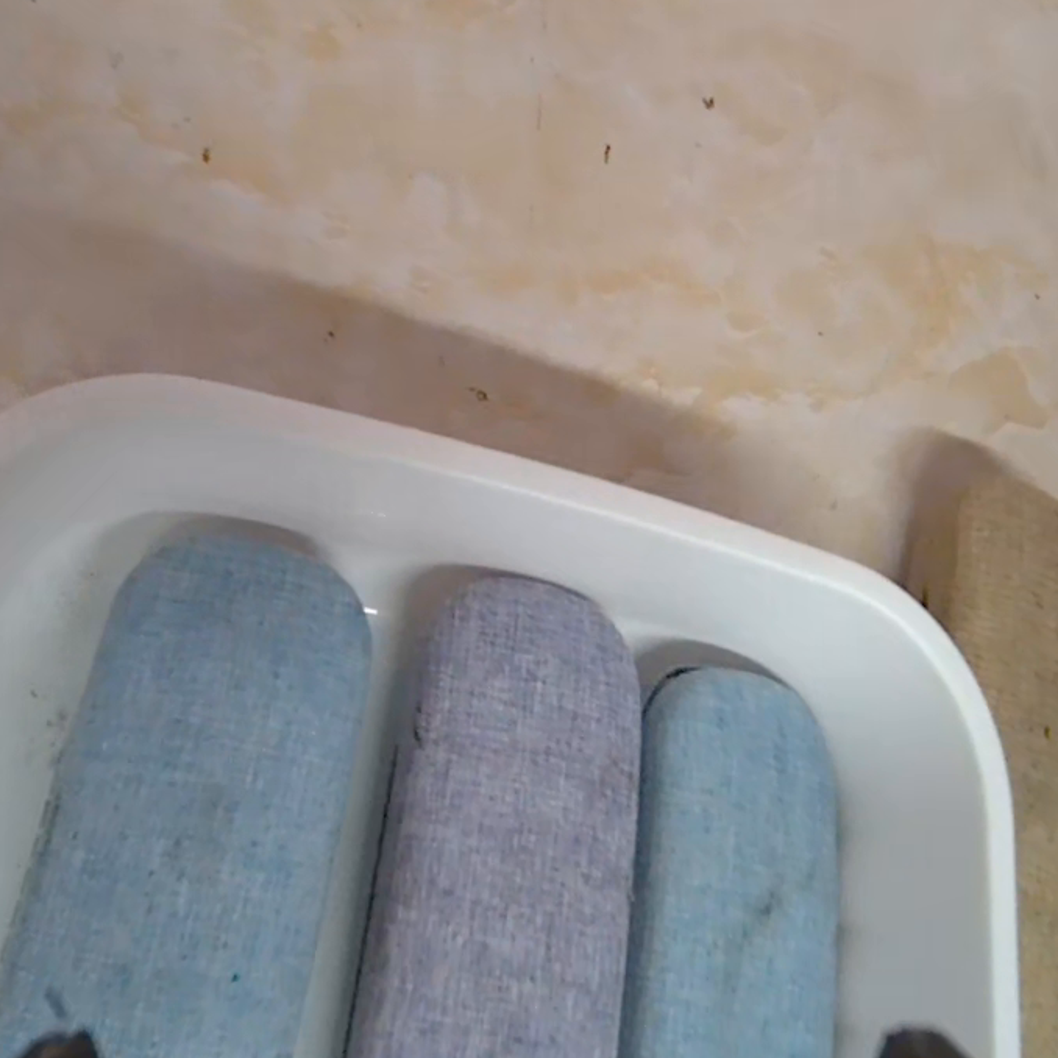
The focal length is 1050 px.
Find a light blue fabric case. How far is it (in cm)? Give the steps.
Pixel: (200, 796)
Endpoints: (12, 939), (301, 1010)
Size in the image = sqrt((301 - 12)**2 + (1010 - 939)**2) = 298 px
Real size ~ 5.9 cm
Depth = focal length * real size / size in the image = 1050 * 5.9 / 298 = 20.8 cm
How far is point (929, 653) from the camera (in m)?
0.249
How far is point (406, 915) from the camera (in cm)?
22.8
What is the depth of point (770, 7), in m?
0.387
